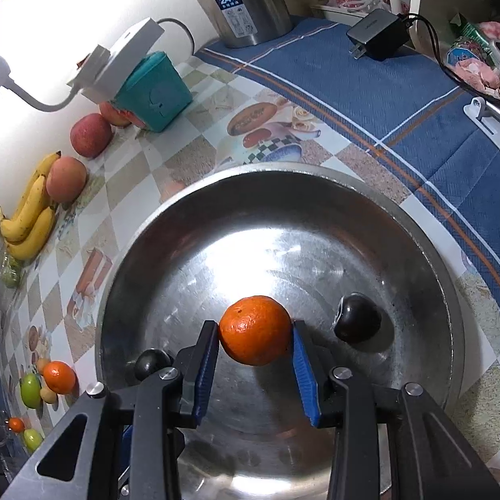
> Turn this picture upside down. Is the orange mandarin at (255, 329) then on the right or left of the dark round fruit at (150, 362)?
left
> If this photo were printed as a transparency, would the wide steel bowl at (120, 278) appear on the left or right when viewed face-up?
left
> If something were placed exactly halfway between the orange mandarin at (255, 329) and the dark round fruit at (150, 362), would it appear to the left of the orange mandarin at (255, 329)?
yes
